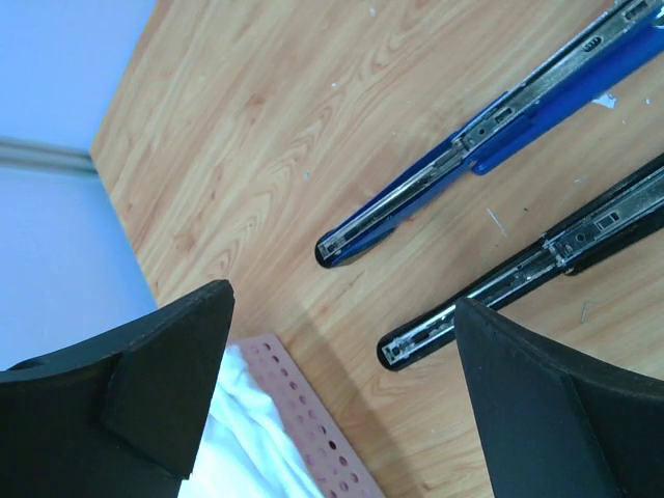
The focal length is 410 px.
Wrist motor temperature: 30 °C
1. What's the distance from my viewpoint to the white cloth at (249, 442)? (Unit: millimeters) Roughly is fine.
About 281 mm.
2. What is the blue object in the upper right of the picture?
It is a blue stapler, opened out flat.
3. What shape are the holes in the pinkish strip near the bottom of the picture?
Round
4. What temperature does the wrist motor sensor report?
The wrist motor sensor reports 30 °C.
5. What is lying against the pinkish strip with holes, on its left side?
A white cloth
